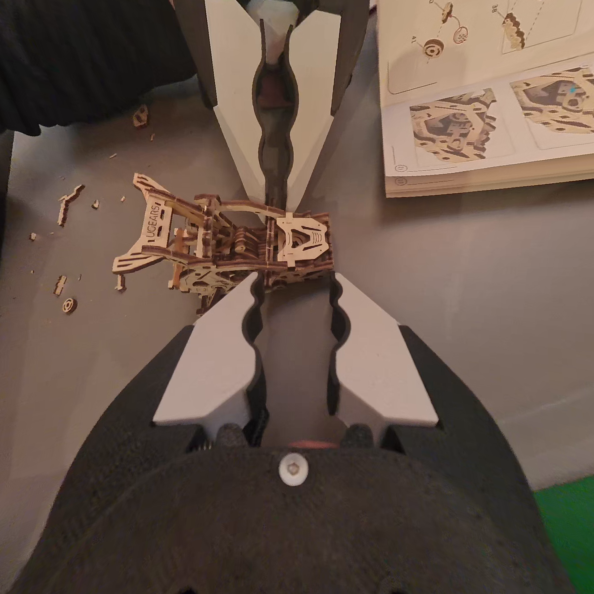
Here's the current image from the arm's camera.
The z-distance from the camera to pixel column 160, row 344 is 18.7cm.
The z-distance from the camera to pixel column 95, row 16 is 20.6cm.
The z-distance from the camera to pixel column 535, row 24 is 14.5cm.
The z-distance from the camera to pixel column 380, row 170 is 16.9cm.
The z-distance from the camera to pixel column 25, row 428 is 20.5cm.
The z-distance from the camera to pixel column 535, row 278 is 12.5cm.
